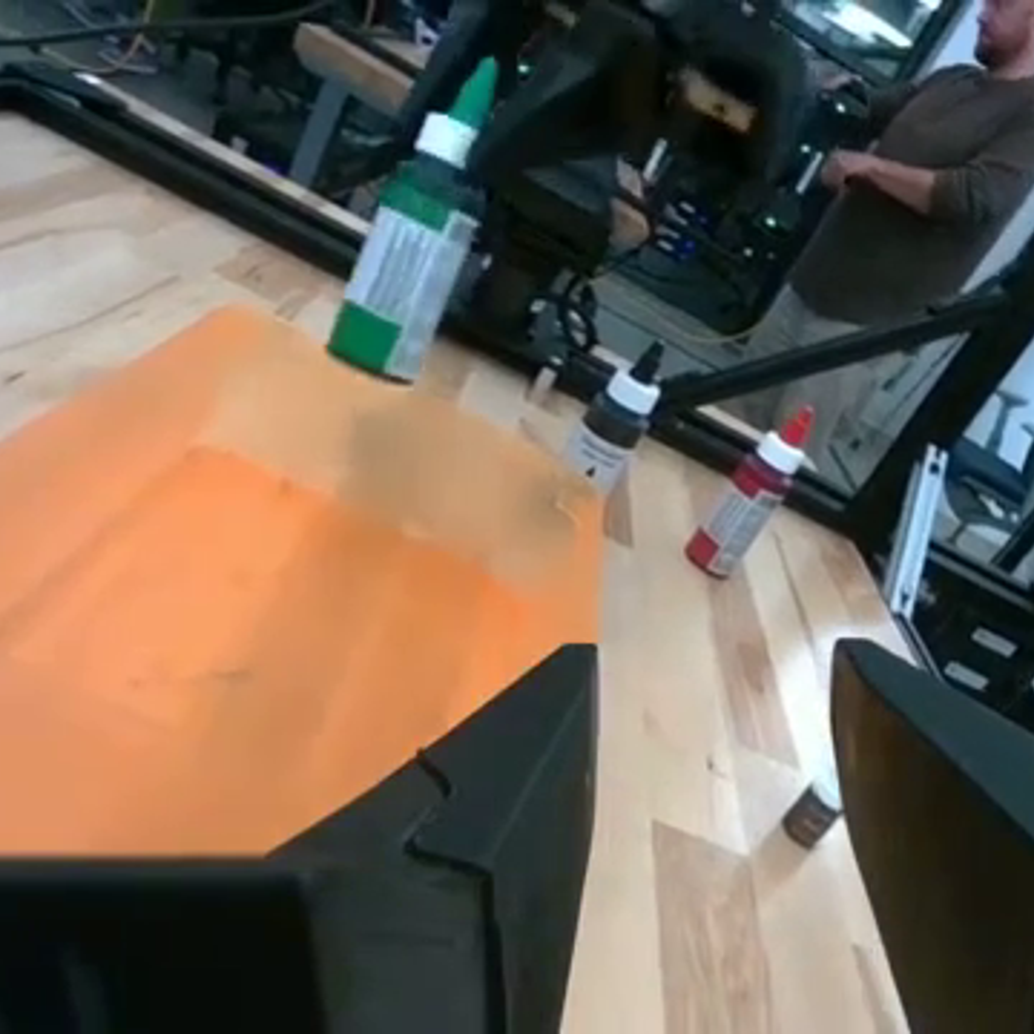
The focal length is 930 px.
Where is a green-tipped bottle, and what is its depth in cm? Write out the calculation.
Pixel: (432, 205)
Endpoints: (373, 369), (477, 68)
Size in pixels = √((477 - 373)² + (369 - 68)²) = 318 px
True size ≈ 11.8 cm
Distance from the camera = focal length · true size / size in pixels = 930 · 11.8 / 318 = 34.5 cm
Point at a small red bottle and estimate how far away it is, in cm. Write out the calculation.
Pixel: (725, 535)
Endpoints: (704, 567), (808, 408)
Size in pixels = √((808 - 704)² + (567 - 408)²) = 190 px
True size ≈ 12.5 cm
Distance from the camera = focal length · true size / size in pixels = 930 · 12.5 / 190 = 61.2 cm
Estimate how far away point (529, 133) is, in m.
0.340
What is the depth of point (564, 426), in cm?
70.8
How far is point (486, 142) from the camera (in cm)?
33.9
